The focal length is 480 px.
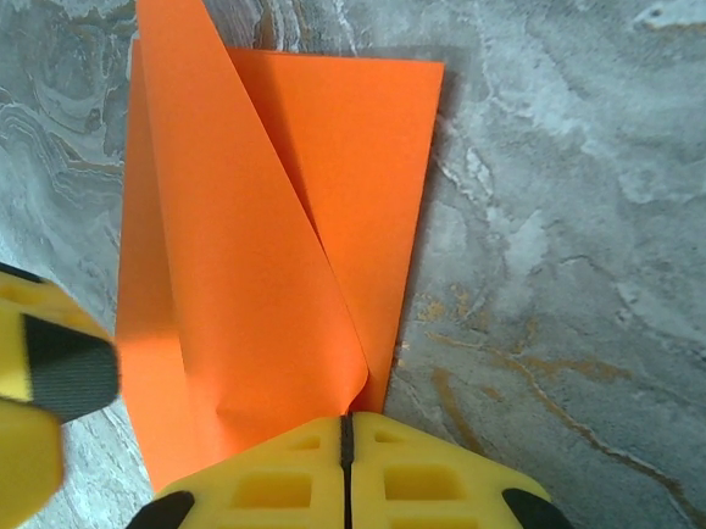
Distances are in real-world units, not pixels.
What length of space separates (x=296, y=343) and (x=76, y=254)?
0.333ft

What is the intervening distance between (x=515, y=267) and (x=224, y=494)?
2.10 inches

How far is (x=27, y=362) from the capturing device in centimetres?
10.6

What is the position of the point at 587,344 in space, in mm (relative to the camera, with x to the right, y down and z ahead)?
(34, 12, 70)

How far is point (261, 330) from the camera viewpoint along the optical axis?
0.324 ft

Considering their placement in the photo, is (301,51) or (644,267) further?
(301,51)

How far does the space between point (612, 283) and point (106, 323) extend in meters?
0.142

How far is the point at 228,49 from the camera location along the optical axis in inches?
3.86

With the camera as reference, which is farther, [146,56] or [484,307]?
[146,56]

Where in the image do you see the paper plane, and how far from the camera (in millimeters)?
(243, 246), 97 millimeters

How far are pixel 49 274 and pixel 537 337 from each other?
0.548 ft

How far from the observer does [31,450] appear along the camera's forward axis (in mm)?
75

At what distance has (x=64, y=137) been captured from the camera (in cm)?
15.0

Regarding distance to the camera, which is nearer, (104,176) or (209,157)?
(209,157)

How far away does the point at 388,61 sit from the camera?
7.9cm

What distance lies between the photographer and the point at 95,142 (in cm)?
14.0

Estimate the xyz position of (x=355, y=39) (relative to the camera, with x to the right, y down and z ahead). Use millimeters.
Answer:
(0, -41, 86)

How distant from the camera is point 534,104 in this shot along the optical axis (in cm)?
7.0
